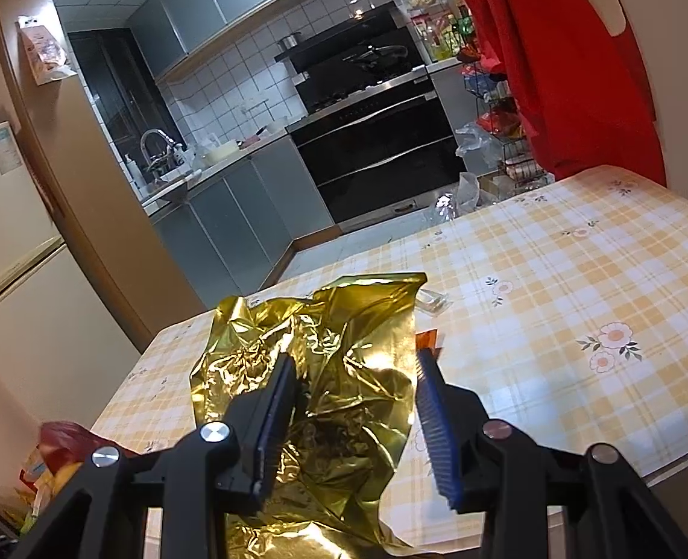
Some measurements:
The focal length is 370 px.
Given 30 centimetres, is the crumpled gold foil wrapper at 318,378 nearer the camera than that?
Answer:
yes
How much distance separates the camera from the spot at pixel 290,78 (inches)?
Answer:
96.0 inches
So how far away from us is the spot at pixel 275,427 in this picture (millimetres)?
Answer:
86 millimetres
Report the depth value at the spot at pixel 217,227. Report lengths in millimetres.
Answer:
1851 millimetres
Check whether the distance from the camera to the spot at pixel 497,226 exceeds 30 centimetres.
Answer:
yes
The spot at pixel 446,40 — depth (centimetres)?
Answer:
171.7 centimetres
